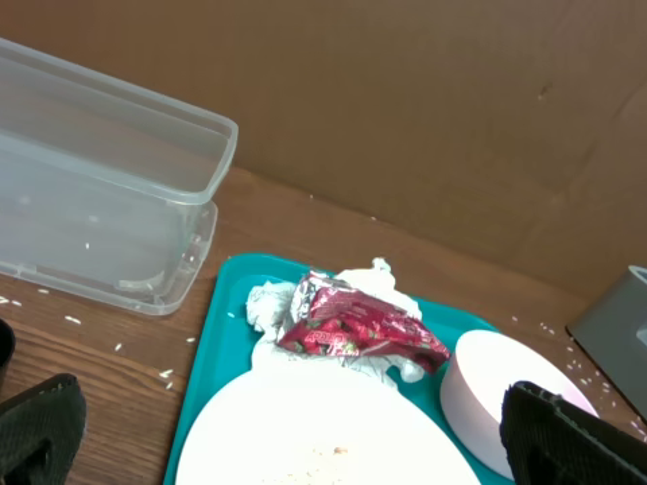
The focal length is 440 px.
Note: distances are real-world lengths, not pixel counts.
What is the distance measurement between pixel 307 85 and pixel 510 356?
387mm

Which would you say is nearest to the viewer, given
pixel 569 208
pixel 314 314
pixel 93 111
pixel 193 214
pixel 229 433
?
pixel 229 433

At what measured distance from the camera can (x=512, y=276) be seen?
25.50 inches

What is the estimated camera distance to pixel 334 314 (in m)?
0.330

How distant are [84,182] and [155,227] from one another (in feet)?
0.173

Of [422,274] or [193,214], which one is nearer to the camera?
[193,214]

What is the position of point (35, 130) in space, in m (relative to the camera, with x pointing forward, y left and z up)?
(0.409, 0.282, 0.110)

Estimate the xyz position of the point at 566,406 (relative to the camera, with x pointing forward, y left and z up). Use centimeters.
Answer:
(8.2, -4.4, -3.0)

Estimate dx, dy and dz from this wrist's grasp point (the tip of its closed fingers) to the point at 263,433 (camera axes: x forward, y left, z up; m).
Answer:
(0.164, 0.029, -0.080)

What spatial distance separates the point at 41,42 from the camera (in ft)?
1.764

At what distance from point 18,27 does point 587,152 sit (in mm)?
746

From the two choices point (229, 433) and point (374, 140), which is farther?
point (374, 140)

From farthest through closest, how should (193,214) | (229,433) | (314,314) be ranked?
(314,314), (193,214), (229,433)

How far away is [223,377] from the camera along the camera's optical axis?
29.4 centimetres

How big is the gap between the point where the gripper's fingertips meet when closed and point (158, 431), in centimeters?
19.3

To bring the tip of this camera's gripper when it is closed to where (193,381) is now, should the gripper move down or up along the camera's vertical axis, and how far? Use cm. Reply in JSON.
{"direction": "down", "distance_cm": 5.3}

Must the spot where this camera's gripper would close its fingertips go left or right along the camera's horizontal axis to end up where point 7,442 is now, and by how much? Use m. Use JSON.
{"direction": "left", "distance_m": 0.044}

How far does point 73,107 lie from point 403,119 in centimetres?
38.0

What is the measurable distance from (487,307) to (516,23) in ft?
1.084

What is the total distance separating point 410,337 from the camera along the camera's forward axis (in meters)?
0.333

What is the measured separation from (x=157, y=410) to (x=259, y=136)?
1.347ft

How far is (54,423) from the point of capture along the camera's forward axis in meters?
0.080

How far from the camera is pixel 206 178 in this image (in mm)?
431

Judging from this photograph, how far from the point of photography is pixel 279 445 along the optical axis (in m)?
0.256

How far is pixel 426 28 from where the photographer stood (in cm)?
51.7

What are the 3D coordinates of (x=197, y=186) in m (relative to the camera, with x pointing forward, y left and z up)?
(0.436, 0.128, 0.057)
